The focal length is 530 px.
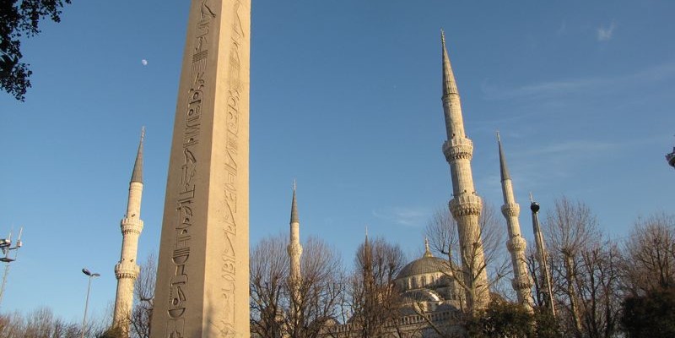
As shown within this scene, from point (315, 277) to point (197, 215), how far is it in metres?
14.8

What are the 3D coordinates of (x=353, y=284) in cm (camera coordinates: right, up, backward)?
(63, -443, -2052)

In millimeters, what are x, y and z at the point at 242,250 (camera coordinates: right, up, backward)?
(-960, -824, -5398)

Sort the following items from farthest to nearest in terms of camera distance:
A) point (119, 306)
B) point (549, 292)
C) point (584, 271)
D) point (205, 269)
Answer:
point (119, 306) > point (584, 271) > point (549, 292) > point (205, 269)

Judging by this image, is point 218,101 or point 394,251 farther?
point 394,251

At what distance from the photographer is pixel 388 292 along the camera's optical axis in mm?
19625

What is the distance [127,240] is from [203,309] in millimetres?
28370

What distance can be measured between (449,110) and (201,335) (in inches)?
1049

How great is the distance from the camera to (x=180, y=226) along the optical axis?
16.9 ft

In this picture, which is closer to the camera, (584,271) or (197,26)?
(197,26)

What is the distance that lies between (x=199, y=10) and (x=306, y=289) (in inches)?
521

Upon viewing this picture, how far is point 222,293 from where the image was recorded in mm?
4926

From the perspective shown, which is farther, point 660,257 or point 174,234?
point 660,257

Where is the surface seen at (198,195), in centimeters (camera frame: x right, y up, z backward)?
(-135, -26, -519)

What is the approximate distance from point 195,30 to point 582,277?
15902 millimetres

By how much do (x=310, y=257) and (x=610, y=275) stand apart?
10605 mm

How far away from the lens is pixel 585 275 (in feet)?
57.8

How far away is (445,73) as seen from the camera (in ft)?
103

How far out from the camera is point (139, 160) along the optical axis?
110ft

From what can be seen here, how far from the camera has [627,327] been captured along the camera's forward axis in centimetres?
1491

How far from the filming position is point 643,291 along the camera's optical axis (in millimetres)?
19234

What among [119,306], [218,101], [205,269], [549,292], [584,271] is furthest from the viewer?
[119,306]

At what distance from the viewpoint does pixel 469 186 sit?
90.3ft
